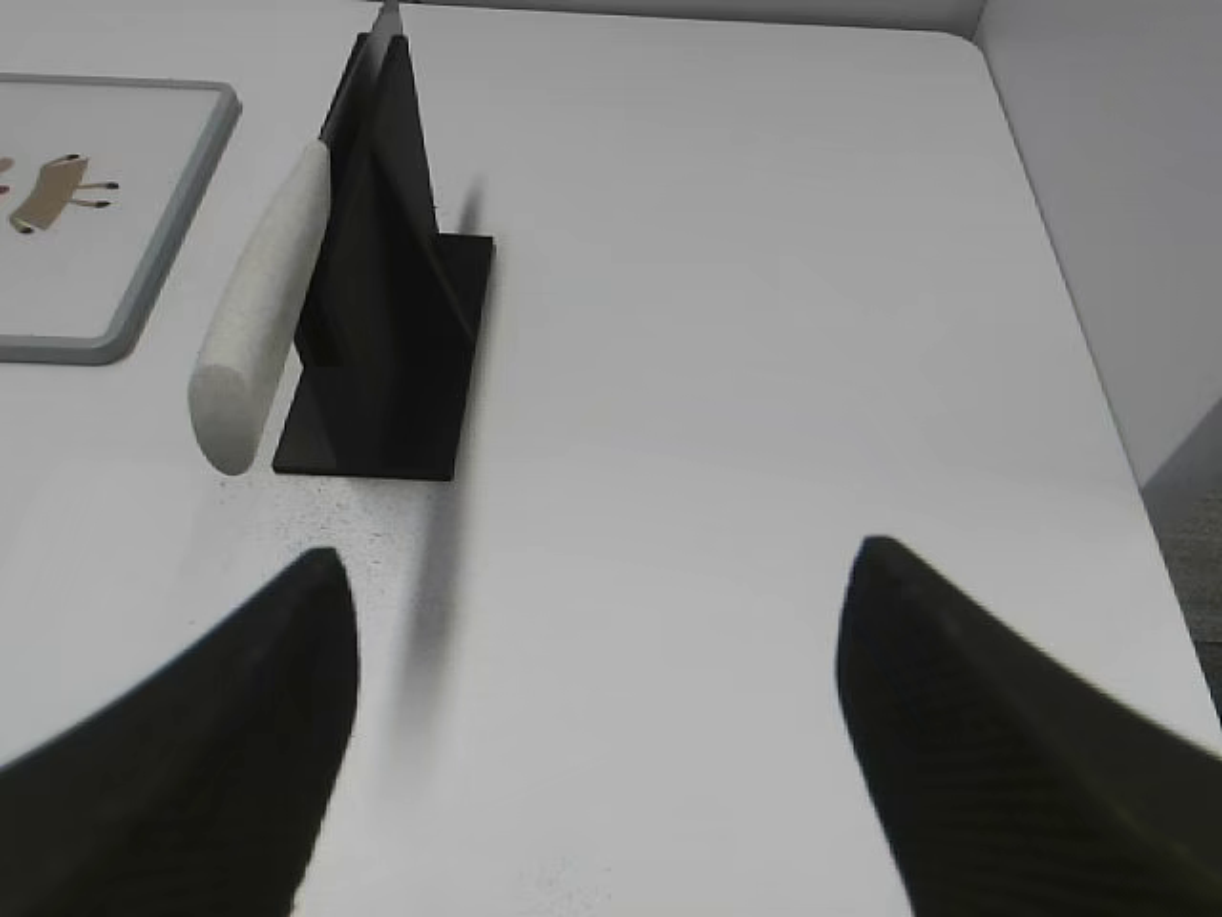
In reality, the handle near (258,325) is 2.1 cm wide.
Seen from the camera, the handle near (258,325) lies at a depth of 26.9 cm.
